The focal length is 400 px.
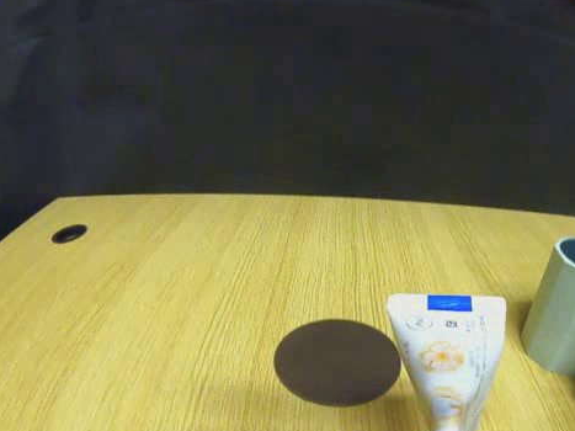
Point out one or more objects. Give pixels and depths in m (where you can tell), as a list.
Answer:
- dark round coaster [337, 362]
- wooden desktop [131, 346]: 0.415 m
- white toothpaste tube [448, 346]

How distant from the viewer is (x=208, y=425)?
0.307 m

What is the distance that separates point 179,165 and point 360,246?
373mm

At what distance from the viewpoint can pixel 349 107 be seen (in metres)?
0.596

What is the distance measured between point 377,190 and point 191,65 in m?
0.406

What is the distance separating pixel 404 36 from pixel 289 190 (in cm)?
34.5

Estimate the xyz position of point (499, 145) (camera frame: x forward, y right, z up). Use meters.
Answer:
(0.582, 0.338, 0.144)

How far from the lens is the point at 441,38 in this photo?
503 mm

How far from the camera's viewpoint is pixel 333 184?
2.236ft

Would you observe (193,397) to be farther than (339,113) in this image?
No

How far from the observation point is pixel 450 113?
1.867 feet

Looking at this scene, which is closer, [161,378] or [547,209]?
[161,378]

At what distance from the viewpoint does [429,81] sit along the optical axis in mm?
548

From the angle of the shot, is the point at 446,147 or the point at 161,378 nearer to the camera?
the point at 161,378

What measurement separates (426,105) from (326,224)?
0.264m

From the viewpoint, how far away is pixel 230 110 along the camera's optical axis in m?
0.626

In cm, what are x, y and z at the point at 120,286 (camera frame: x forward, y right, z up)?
(52.5, -24.9, -9.6)

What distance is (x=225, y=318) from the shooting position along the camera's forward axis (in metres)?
0.451
